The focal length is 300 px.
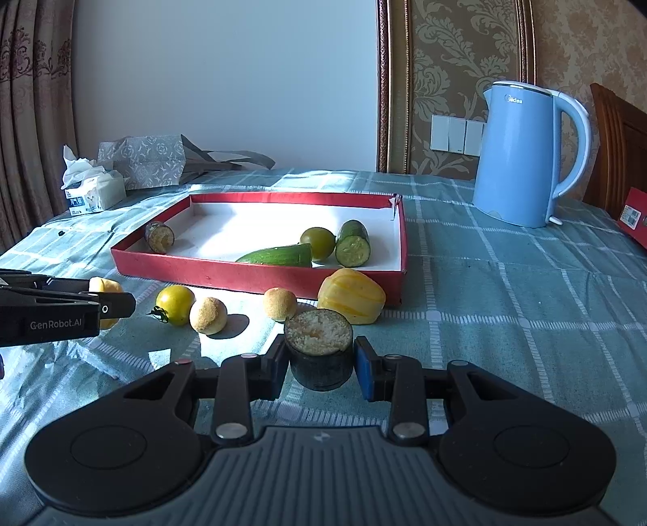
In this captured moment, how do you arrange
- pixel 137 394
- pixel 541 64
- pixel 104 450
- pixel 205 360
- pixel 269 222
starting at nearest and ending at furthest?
pixel 104 450 < pixel 137 394 < pixel 205 360 < pixel 269 222 < pixel 541 64

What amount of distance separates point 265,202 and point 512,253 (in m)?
0.345

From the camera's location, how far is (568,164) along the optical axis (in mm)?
602

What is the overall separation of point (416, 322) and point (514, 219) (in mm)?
317

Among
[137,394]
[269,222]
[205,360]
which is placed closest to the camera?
[137,394]

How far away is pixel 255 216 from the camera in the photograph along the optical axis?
0.417 m

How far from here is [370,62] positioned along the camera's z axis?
0.640 metres

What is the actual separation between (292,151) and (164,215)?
0.522m

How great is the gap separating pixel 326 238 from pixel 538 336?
0.728ft

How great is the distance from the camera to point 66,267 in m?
0.322

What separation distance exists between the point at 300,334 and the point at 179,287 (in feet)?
0.493

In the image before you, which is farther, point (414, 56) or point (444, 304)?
point (414, 56)

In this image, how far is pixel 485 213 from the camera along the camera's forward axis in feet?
1.463

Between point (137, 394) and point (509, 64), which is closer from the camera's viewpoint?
point (137, 394)

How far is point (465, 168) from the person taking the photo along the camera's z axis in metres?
0.675

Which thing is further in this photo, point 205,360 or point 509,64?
point 509,64

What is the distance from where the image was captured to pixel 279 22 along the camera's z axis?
62.9 centimetres

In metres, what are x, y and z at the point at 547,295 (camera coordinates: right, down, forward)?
(0.237, 0.028, 0.250)

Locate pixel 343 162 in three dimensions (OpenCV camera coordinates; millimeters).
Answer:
(64, -293, 794)

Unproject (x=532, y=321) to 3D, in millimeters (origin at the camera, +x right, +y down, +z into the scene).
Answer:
(193, 47, 222)

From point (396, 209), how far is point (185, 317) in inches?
11.21

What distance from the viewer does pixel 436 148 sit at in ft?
2.178

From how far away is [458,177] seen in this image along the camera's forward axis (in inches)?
27.25
